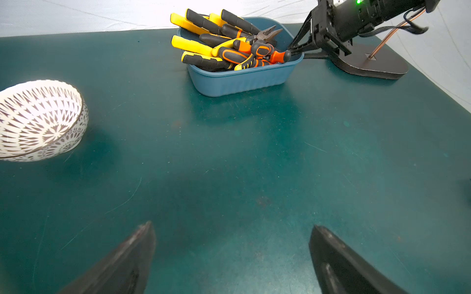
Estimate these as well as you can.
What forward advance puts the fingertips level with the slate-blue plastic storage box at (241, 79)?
The fingertips would come level with the slate-blue plastic storage box at (241, 79) after a forward move of 26.4 centimetres.
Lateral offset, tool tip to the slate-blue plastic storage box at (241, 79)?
The left/right displacement of the slate-blue plastic storage box at (241, 79) relative to the tool tip is 1.7 centimetres to the right.
